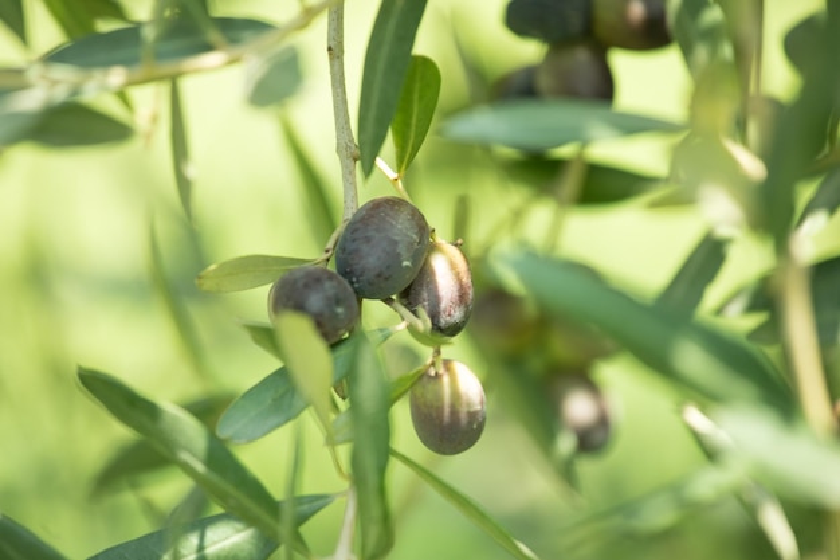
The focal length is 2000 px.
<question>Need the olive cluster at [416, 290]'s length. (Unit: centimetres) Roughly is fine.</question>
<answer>about 5cm</answer>
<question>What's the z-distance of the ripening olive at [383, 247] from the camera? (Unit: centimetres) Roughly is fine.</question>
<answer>about 37cm</answer>
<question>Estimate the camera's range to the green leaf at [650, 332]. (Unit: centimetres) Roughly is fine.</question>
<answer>about 32cm</answer>
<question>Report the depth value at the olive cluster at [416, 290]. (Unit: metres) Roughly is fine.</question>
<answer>about 0.39m</answer>
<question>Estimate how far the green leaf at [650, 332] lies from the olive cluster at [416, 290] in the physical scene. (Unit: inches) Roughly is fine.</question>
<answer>about 3in</answer>
